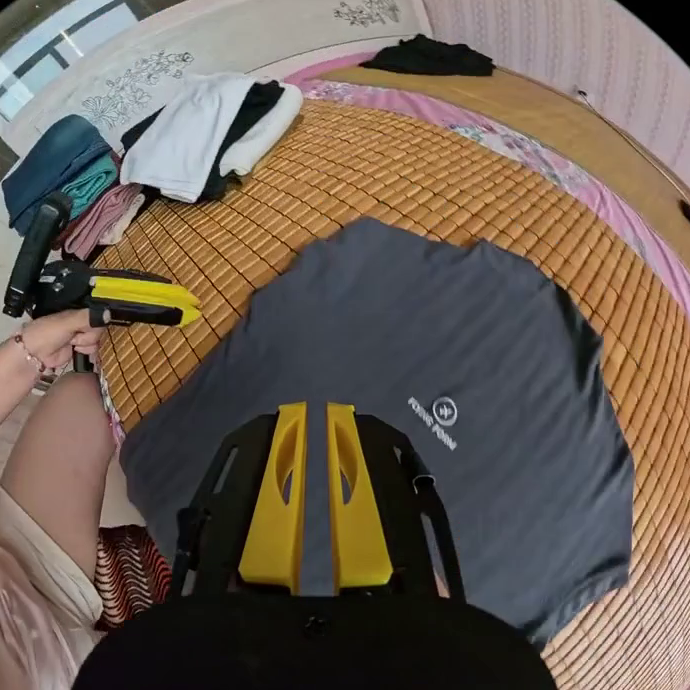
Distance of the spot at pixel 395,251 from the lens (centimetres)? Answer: Roughly 37.0 centimetres.
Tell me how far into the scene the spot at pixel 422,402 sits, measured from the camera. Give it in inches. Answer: 11.0 inches.
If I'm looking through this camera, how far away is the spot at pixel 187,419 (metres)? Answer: Roughly 0.299 metres from the viewpoint.
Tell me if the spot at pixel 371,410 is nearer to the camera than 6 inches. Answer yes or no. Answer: no
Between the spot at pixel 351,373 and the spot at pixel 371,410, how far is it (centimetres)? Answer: 4.6 centimetres
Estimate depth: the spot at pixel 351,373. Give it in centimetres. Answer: About 30.2 centimetres.
